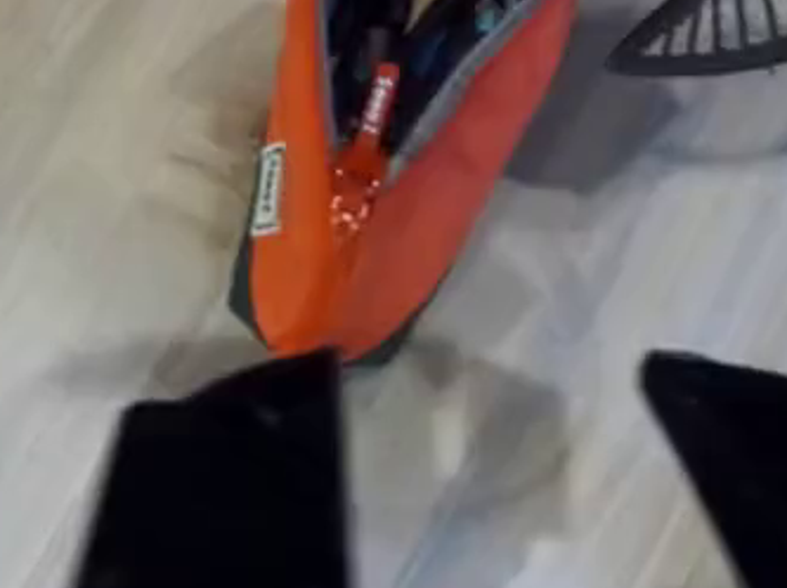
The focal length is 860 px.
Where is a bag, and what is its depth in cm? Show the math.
Pixel: (405, 128)
Edges: (279, 63), (521, 135)
Size in the image = sqrt((521 - 279)^2 + (135 - 63)^2) = 252 px
Actual size: about 9.7 cm
Distance = focal length * actual size / size in the image = 860 * 9.7 / 252 = 33.1 cm
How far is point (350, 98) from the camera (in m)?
0.315
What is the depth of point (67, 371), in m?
0.377
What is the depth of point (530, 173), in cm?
39.5
